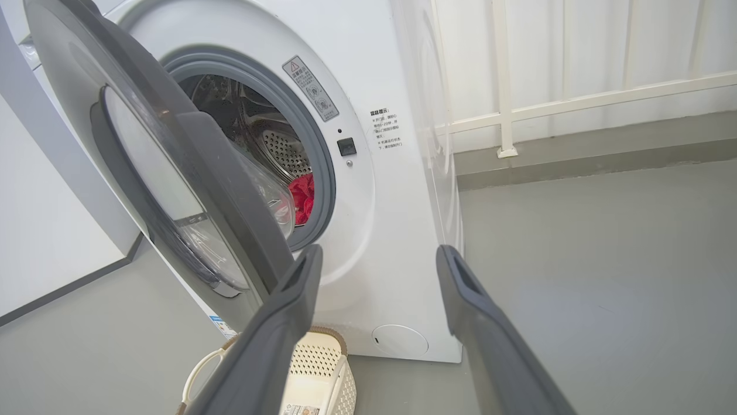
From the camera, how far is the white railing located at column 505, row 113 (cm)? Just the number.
94.3
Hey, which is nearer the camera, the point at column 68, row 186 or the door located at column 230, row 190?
door located at column 230, row 190
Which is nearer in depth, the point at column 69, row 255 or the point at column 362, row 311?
point at column 362, row 311
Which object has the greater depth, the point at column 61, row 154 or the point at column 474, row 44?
point at column 61, row 154
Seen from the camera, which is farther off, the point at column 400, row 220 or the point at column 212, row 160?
point at column 400, row 220
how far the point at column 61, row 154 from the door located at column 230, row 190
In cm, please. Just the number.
162.9
